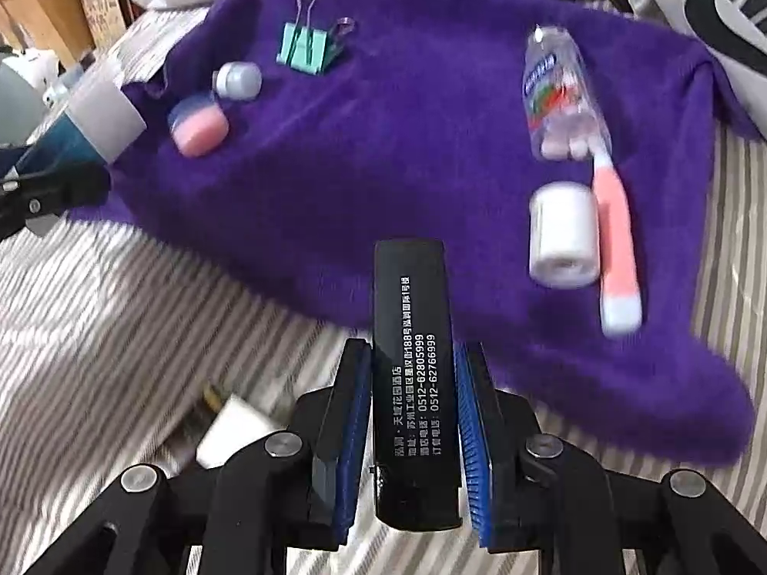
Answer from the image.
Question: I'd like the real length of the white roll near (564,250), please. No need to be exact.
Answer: 4 cm.

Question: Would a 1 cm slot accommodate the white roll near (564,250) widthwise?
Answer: No.

